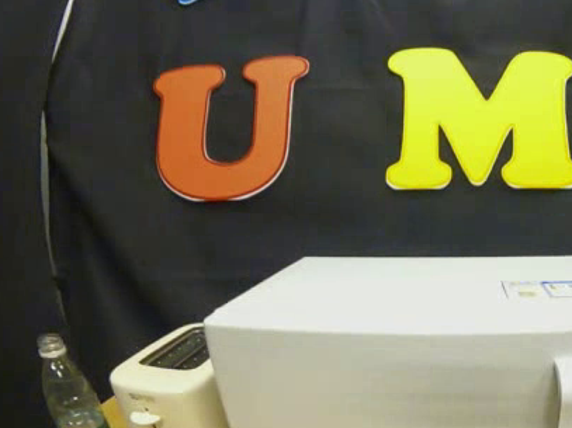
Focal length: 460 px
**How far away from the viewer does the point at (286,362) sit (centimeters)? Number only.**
34.6

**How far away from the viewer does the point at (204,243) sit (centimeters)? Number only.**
82.4

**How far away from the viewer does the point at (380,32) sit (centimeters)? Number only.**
75.0

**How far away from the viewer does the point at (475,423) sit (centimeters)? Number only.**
29.6

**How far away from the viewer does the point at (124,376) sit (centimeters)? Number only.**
43.6

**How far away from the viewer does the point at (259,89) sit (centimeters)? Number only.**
79.9

